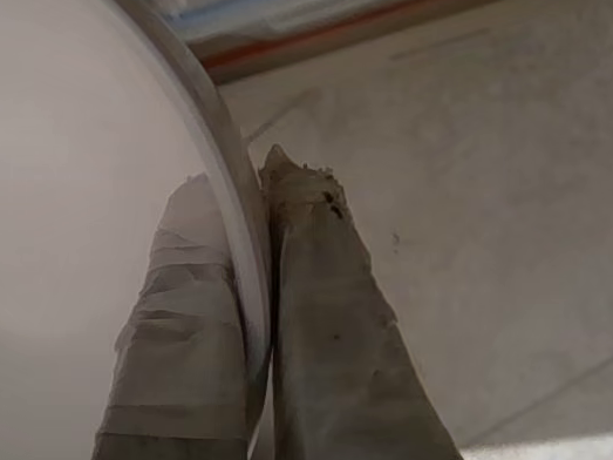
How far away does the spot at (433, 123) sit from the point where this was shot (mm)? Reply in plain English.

Looking through the camera, the spot at (433, 123) is about 678 mm away.

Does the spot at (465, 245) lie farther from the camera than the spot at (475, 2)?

Yes

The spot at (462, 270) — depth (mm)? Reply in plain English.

The spot at (462, 270) has a depth from the camera of 688 mm.

